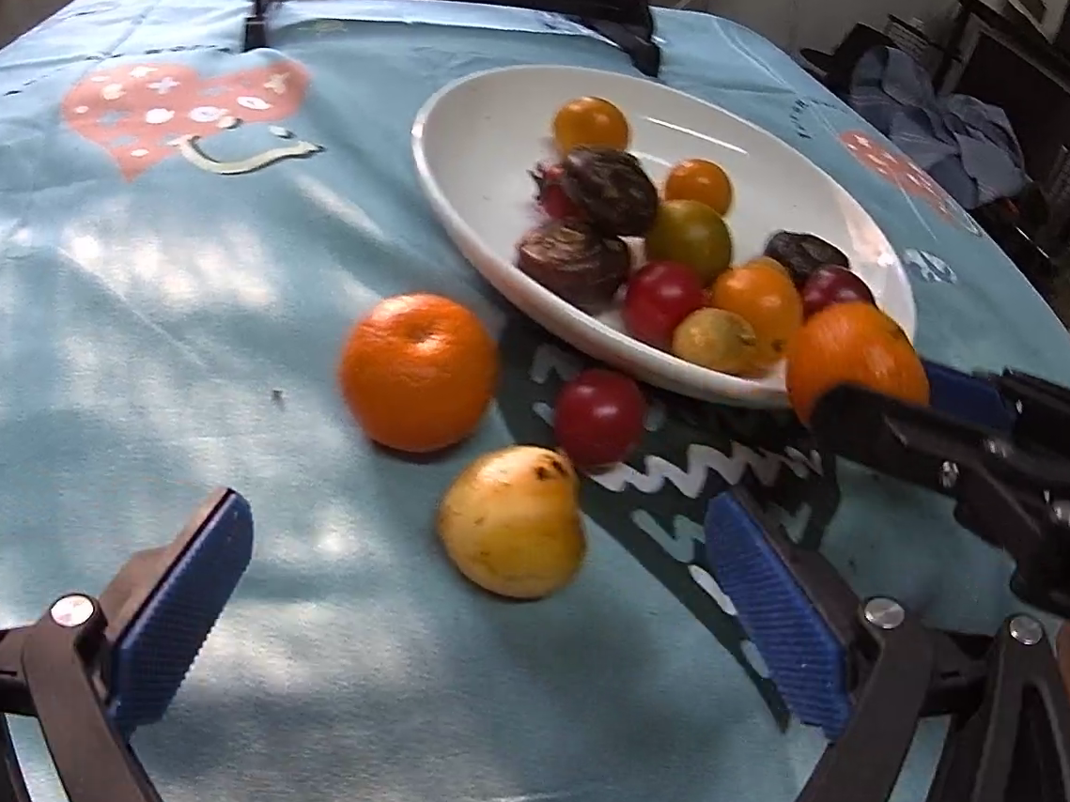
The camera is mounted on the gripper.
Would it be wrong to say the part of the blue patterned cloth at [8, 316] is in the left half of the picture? no
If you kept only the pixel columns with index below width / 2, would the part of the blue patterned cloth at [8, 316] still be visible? yes
